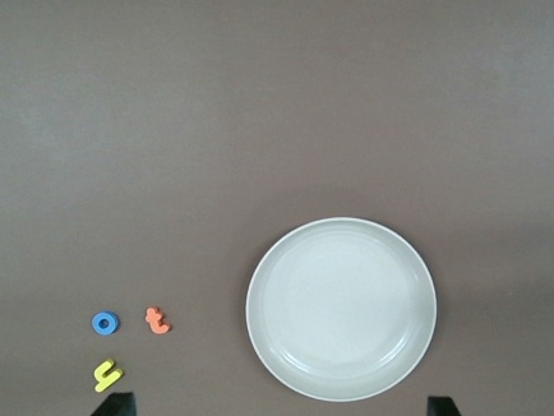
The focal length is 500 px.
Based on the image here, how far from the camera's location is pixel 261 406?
543mm

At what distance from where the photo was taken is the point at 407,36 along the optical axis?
495 millimetres

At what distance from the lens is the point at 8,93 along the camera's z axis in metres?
0.528

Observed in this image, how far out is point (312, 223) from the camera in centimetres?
49.6

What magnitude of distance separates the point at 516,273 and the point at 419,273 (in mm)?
110

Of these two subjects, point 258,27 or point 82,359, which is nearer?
point 258,27

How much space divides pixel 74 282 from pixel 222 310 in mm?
161

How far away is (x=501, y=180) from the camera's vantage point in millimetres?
502

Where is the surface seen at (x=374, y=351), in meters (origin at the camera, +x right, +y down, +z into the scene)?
(0.107, 0.157, 0.526)

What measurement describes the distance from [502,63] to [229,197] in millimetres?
313

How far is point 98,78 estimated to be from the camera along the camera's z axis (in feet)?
1.708

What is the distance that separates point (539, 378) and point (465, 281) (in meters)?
0.142

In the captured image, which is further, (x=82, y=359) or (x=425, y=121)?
(x=82, y=359)

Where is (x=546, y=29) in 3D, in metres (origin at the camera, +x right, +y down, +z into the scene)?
(0.274, -0.181, 0.484)

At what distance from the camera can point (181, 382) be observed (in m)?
0.547

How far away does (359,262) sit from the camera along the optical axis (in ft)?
1.697

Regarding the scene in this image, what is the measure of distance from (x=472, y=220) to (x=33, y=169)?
46.2 cm

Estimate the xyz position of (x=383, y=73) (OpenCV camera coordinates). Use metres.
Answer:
(0.109, -0.137, 0.500)

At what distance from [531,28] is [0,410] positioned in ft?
2.301

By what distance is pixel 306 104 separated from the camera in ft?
1.669

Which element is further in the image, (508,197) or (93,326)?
(93,326)
